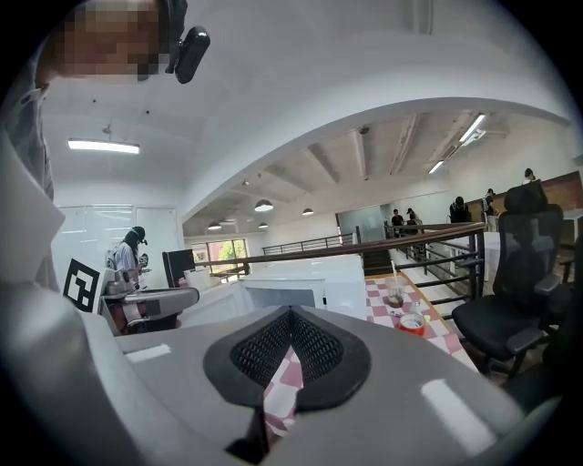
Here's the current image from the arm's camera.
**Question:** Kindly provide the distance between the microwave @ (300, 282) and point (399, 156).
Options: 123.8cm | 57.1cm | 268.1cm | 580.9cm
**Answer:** 580.9cm

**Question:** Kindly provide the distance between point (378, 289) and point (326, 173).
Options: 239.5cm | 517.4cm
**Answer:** 517.4cm

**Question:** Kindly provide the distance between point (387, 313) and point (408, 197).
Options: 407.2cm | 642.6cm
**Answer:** 642.6cm

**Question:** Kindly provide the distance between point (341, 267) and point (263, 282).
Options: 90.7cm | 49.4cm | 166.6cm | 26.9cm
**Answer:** 26.9cm

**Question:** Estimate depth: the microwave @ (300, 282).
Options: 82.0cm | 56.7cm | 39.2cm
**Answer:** 39.2cm

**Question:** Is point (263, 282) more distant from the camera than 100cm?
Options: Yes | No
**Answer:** No

